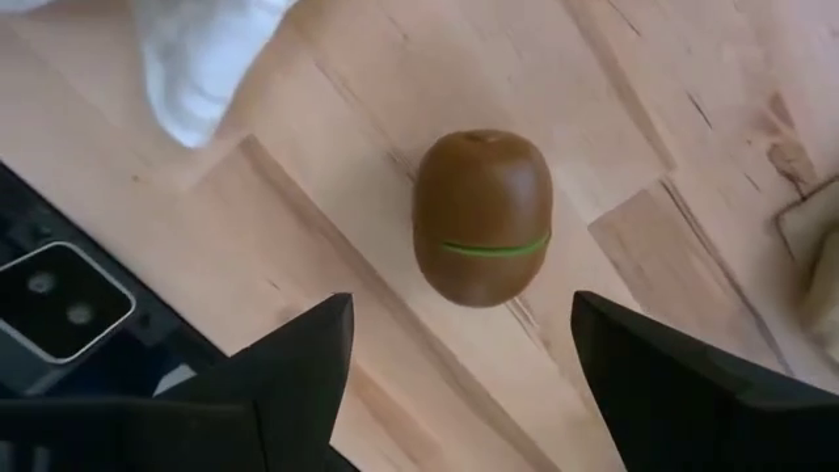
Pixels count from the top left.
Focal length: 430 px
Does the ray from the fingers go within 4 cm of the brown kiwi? Yes.
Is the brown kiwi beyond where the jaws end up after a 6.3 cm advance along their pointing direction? No.
